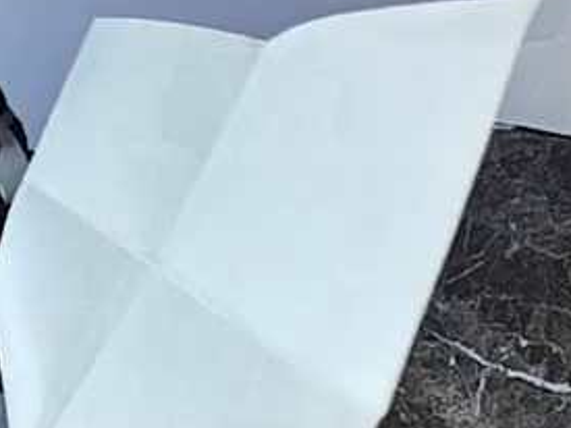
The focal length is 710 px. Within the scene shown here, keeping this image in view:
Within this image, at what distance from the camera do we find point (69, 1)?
735 mm

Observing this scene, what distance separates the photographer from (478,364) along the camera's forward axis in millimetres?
545

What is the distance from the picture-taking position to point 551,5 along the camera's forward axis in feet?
2.387

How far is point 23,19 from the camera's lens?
724mm

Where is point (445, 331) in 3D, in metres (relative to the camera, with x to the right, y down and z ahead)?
(0.138, 0.099, 0.596)

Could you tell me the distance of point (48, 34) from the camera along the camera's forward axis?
0.736 m

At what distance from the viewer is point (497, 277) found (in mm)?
586

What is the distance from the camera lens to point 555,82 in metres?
0.656

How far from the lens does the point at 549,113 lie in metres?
0.640

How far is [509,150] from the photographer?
664 millimetres

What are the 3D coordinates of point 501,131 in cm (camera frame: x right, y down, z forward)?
(21.9, -8.1, 69.5)
